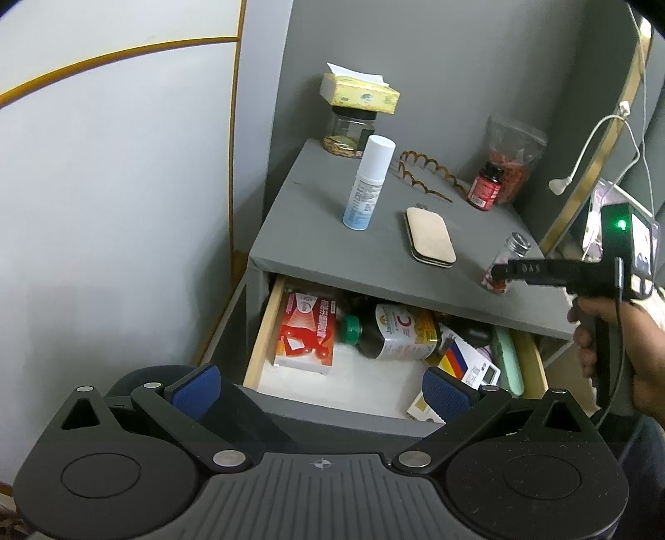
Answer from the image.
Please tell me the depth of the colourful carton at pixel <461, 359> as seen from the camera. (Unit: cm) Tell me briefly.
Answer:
Approximately 44.9 centimeters.
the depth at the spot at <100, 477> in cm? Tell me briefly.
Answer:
About 4.6 centimeters from the camera.
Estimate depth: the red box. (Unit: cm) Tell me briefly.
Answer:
Roughly 41.8 centimeters from the viewpoint.
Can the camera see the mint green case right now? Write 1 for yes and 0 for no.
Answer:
1
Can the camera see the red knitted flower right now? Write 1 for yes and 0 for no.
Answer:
0
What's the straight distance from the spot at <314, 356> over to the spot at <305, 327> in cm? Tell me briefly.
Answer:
About 4.3 centimeters.
